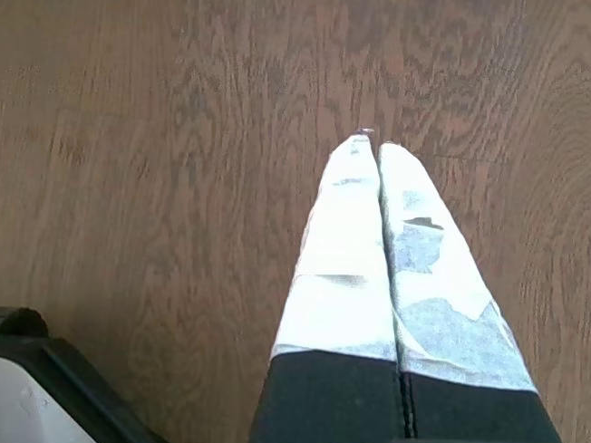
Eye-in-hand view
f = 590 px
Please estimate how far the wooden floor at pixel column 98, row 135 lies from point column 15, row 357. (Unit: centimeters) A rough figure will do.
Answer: 33 centimetres.
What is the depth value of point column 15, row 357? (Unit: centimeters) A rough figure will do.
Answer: 42 centimetres.
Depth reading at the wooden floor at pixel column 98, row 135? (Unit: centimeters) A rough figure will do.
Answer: 69 centimetres.
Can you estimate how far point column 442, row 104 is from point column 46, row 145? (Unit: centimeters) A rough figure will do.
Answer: 47 centimetres.
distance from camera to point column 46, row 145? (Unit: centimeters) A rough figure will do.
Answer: 69 centimetres.
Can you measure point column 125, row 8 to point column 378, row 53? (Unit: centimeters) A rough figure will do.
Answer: 31 centimetres.
